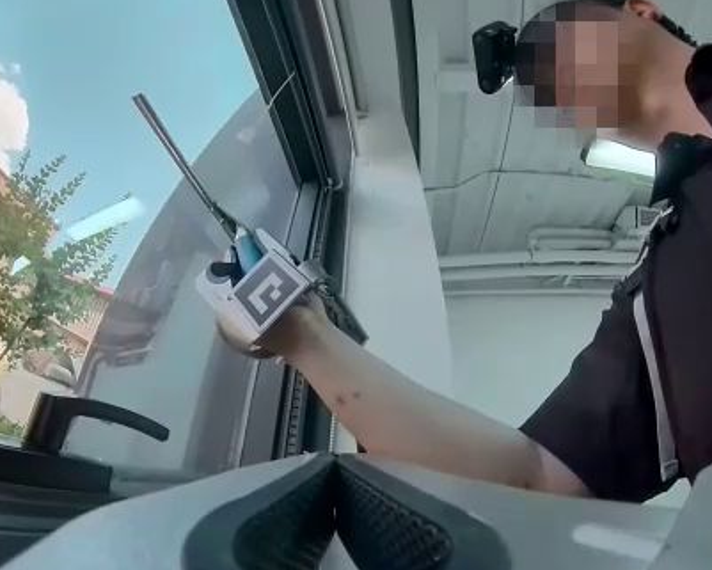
Q: What's the z-distance of the point at (554, 279) from the camera, in centimetres? Reply in plain English.
A: Maybe 213 centimeters.
Q: Could you figure out which of the point at (284, 398) and the point at (540, 297) is farther away? Reply in plain English.
A: It would be the point at (540, 297).
Q: How far off is the point at (482, 142) from whoever took this picture, in centimetres? Reply in plain English.
A: The camera is 157 centimeters from the point at (482, 142).
Q: does the camera sit more than 40 centimeters from the point at (364, 434)
Return a boolean.
A: False
Q: checking depth order, the point at (508, 260) or the point at (343, 142) nearer the camera? Reply in plain English.
A: The point at (343, 142) is nearer.
